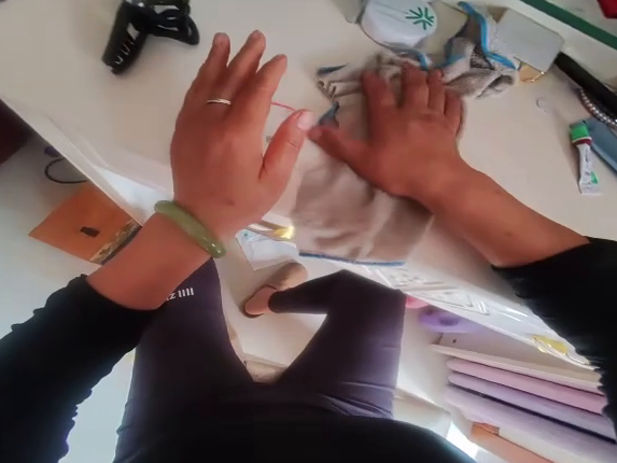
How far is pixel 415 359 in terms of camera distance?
1054 millimetres

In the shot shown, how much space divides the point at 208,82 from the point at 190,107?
23 millimetres

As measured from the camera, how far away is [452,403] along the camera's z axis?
0.964m

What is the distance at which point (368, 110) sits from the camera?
305 millimetres

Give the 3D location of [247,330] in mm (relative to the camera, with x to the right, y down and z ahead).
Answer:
(-173, 373, 904)

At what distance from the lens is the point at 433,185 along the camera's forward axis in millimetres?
256

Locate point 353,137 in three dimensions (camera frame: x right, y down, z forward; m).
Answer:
(0.038, -0.104, 0.299)

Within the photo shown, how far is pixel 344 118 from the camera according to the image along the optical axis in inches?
12.16

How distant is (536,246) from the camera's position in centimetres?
23.5

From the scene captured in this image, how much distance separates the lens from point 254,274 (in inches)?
37.38

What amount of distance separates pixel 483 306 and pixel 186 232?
35.3 centimetres

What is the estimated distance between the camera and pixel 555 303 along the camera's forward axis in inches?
9.54

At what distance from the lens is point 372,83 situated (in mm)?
315

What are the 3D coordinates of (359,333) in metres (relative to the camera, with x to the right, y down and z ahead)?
(0.082, 0.222, 0.526)
